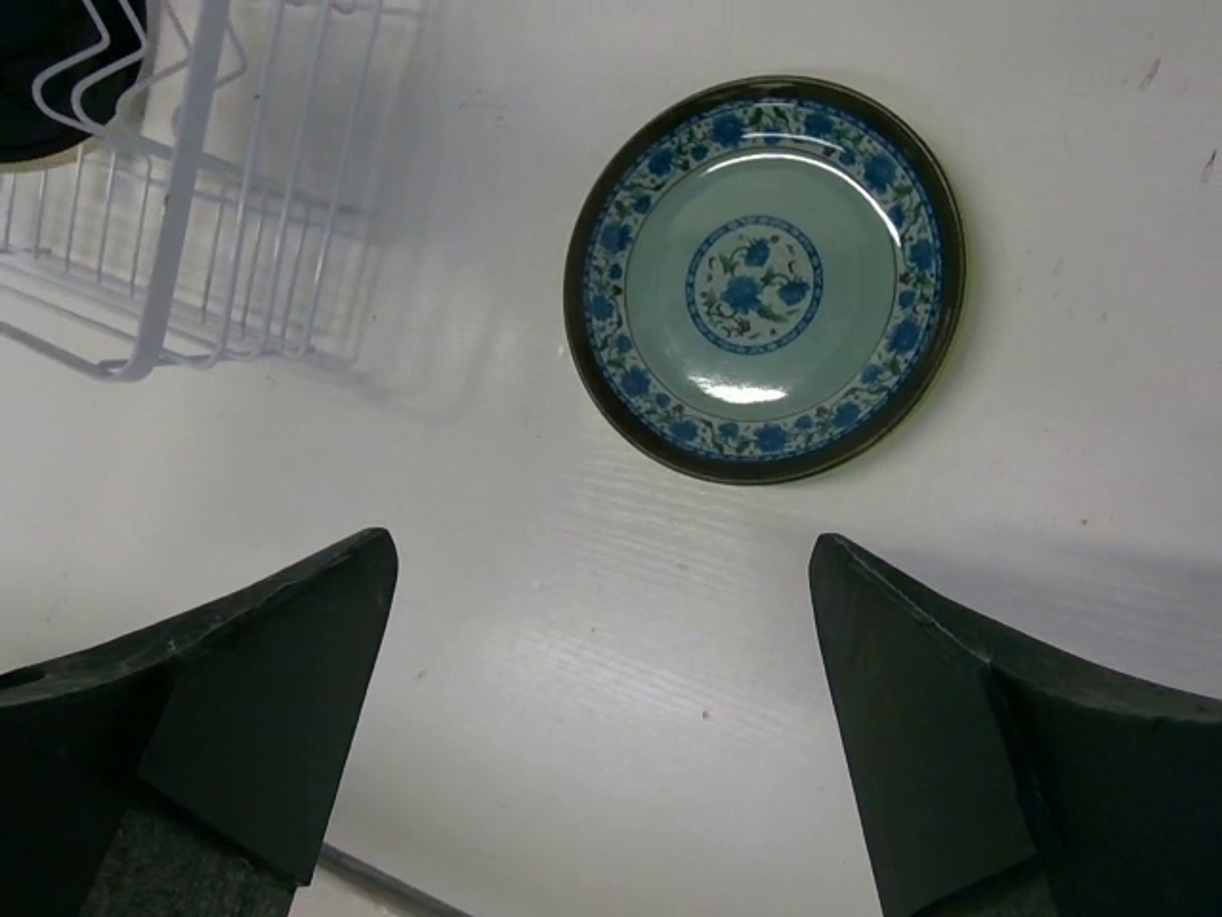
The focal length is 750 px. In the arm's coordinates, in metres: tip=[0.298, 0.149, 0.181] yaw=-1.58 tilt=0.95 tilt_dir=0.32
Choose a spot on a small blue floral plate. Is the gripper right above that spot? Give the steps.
Small blue floral plate: at (764, 277)
Spot straight below the gripper: (772, 517)
Offset right in the picture ≈ -0.001 m
Offset up in the picture ≈ 0.091 m
Picture right, in the arm's axes = (cos(yaw), sin(yaw)) = (cos(-1.58), sin(-1.58)) = (-0.009, -1.000)
Picture up, in the arm's axes = (-sin(yaw), cos(yaw)) = (1.000, -0.009)
Move = offset right · picture right + offset up · picture up = -0.001 · (-0.009, -1.000) + 0.091 · (1.000, -0.009) = (0.091, 0.000) m
Target = tip + move = (0.298, 0.149) + (0.091, 0.000) = (0.389, 0.149) m
Distance to move = √(0.091² + 0.000²) = 0.091 m
Lined up (within 0.02 m)? 0.091 ≥ 0.02, so no
